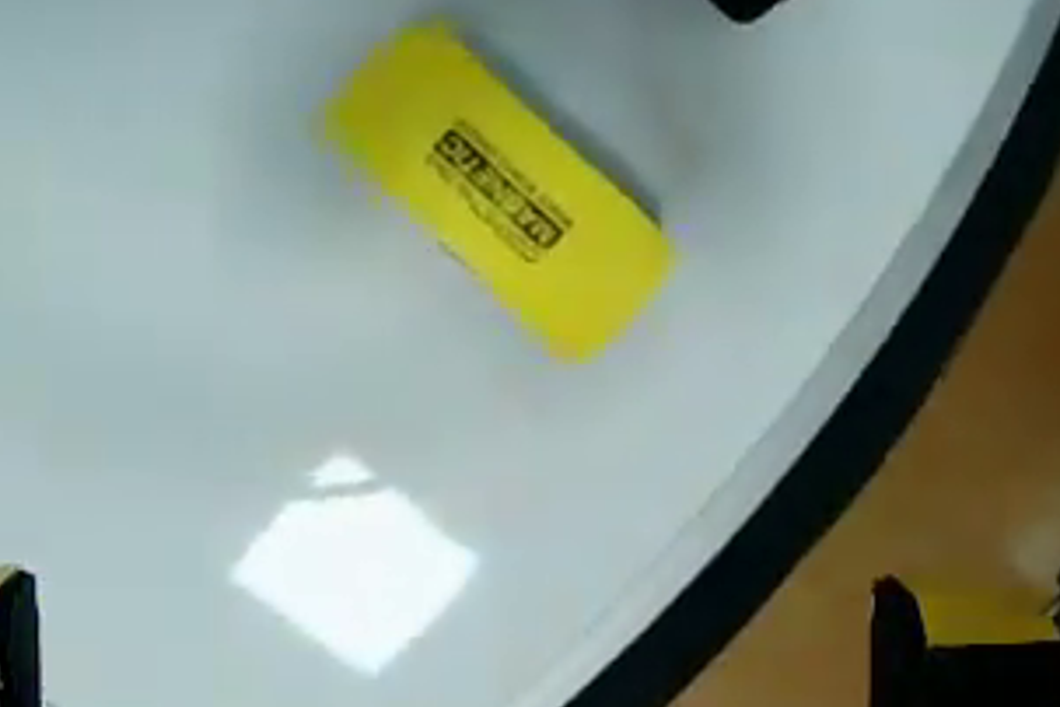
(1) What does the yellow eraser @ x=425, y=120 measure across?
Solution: 4.7 cm
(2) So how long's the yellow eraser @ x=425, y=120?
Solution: 11.1 cm
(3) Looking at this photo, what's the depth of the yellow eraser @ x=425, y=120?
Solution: 21.9 cm
